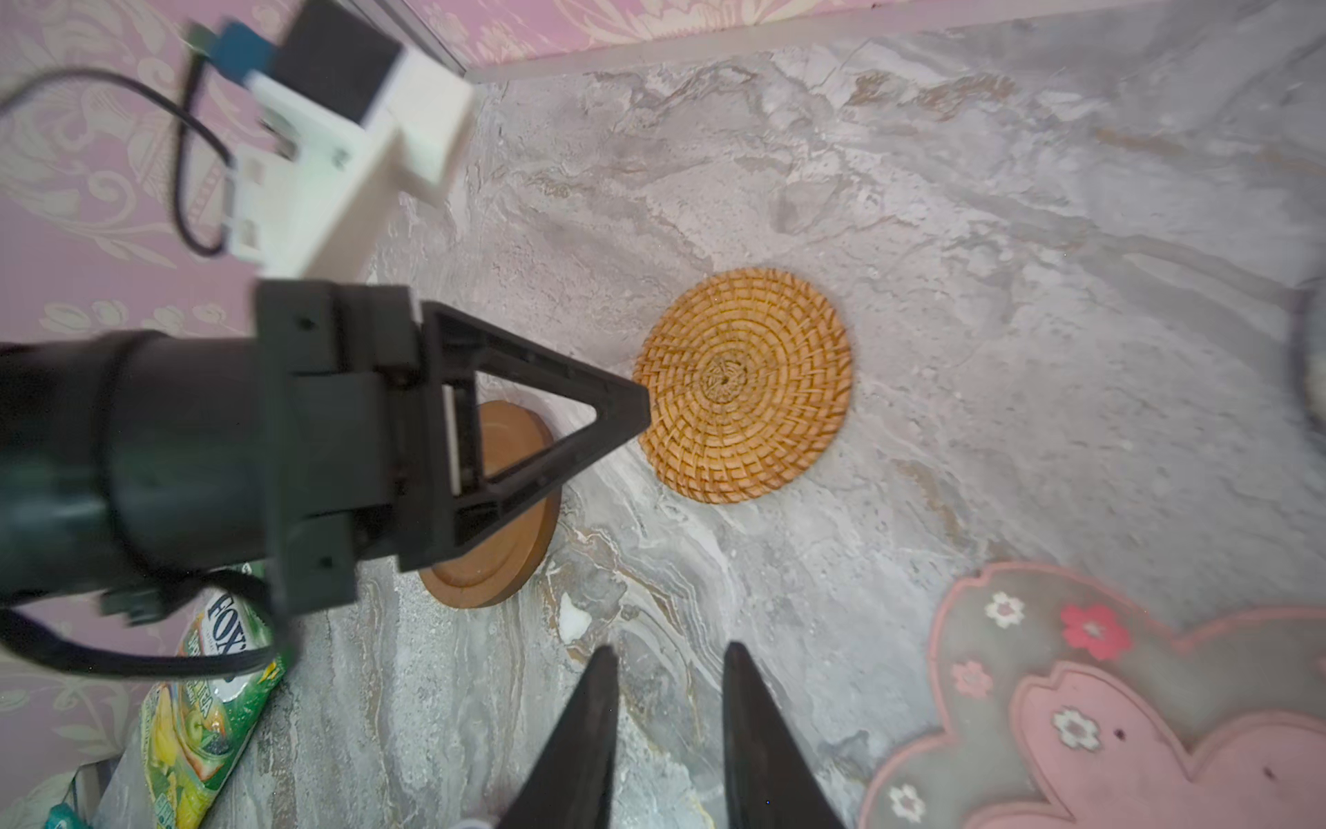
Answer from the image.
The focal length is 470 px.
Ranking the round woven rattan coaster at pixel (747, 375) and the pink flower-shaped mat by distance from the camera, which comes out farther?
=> the round woven rattan coaster
